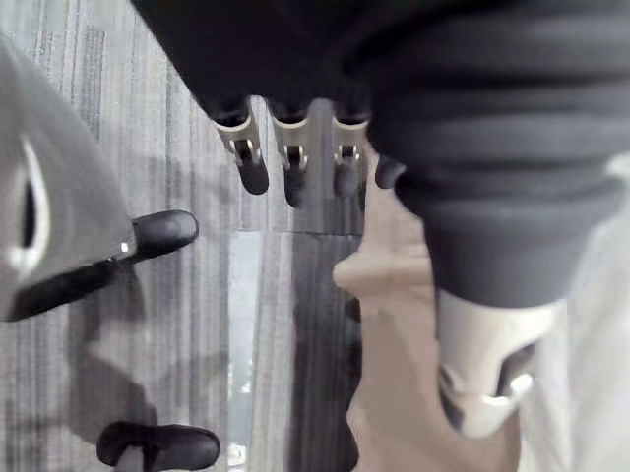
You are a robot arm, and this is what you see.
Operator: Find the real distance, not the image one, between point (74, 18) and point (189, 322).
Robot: 56.3 centimeters
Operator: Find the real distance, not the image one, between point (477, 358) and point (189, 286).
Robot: 58.3 centimeters
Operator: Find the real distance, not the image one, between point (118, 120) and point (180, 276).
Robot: 29.1 centimeters
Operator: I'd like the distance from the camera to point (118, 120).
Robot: 51.4 centimeters
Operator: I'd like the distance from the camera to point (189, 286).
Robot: 57.2 centimeters
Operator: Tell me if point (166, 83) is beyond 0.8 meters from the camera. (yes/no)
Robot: No
